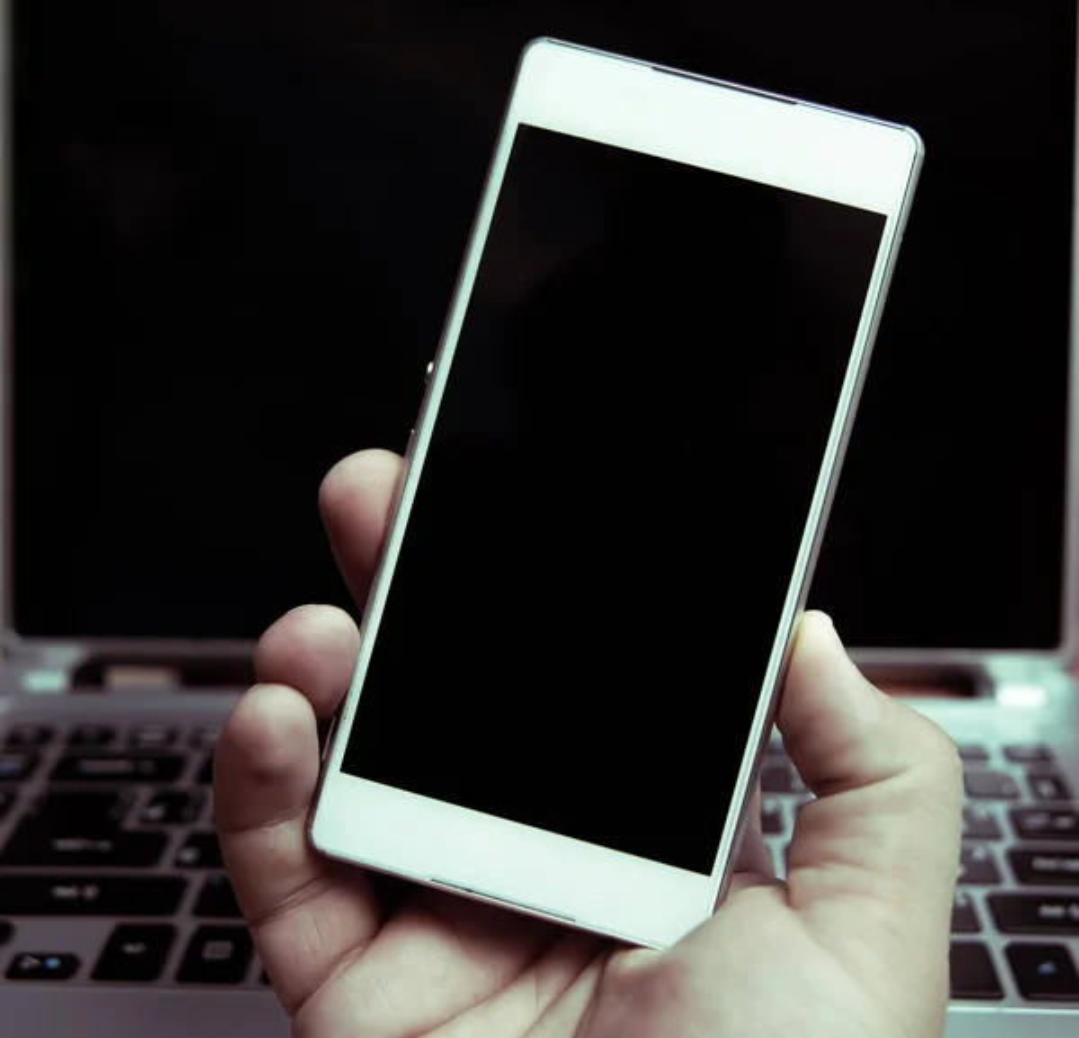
Prompt: The spot at <882, 40> from the white smartphone at pixel <612, 493>, distance, in cm? Just the number.
Response: 15.4

Prompt: The spot at <716, 819> from the spot at <195, 128>, distance, in cm? Just the number.
Response: 20.9

Prompt: How big is the depth gap between the spot at <882, 40> and the spot at <587, 691>, in cm? Just the number.
Response: 8.9

Prompt: Estimate depth: the white smartphone at pixel <612, 493>. [cm] Just the number.
Response: 29.3

Prompt: Is the spot at <195, 128> nearer than 20 cm to the camera or not?
Response: No

Prompt: What's the distance to the spot at <716, 819> from the camera position, in cm? Just the number.
Response: 28.5

